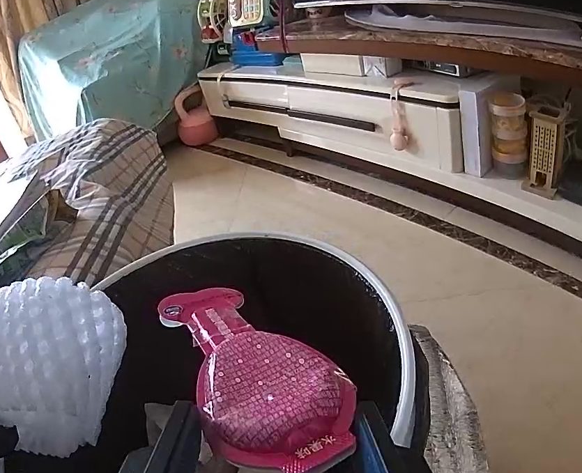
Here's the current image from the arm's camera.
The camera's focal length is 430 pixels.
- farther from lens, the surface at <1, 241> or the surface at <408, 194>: The surface at <408, 194>.
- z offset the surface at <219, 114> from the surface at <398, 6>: 59.2 cm.
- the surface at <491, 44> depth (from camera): 78.8 cm.
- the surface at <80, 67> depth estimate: 161.1 cm.
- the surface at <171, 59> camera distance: 165.4 cm.
